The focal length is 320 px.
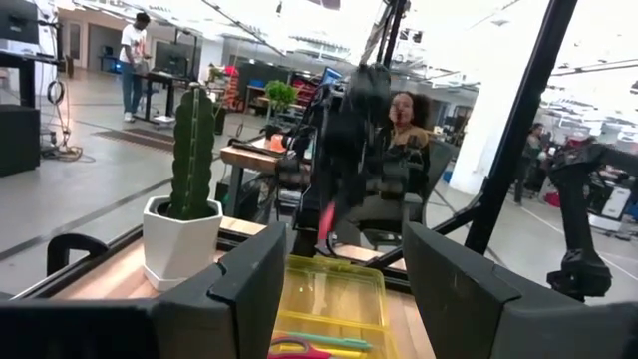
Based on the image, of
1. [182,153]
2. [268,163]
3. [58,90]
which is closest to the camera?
[182,153]

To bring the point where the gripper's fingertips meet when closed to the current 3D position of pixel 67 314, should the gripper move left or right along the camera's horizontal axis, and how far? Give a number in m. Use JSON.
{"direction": "left", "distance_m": 0.036}

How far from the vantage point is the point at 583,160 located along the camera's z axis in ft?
2.242

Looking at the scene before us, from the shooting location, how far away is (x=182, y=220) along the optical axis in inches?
22.58

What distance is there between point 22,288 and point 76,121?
4290mm

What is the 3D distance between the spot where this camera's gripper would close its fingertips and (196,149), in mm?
518

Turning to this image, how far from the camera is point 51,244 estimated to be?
0.593 meters

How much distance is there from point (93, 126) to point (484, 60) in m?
6.161

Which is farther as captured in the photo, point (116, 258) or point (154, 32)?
point (154, 32)

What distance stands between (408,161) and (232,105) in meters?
5.471

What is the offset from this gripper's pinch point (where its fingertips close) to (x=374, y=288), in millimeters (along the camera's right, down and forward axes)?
(100, 201, 557)

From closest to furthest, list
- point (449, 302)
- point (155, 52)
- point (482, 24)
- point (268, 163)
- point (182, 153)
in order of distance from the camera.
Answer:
point (449, 302), point (182, 153), point (268, 163), point (482, 24), point (155, 52)

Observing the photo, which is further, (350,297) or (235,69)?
(235,69)

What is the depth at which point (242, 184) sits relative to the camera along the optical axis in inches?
80.00

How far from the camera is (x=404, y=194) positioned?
41.7 cm

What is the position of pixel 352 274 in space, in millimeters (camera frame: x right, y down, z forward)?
(66, 195, 680)

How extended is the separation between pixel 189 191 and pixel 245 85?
5239 millimetres

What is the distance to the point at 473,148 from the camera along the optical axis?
5.147 metres

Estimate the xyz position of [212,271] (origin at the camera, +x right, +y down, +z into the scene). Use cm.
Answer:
(-2.3, 1.9, 6.9)

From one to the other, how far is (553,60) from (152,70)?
19.255 ft

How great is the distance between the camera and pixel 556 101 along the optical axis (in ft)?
16.211

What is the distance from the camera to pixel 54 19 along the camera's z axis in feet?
11.390

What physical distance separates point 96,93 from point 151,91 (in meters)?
0.974

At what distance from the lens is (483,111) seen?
5014 millimetres

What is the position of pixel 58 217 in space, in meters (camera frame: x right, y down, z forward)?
(-1.976, 0.269, 2.400)

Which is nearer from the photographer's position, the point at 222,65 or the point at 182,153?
the point at 182,153

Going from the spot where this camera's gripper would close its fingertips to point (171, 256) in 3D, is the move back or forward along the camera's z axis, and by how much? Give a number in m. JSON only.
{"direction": "forward", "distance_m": 0.447}
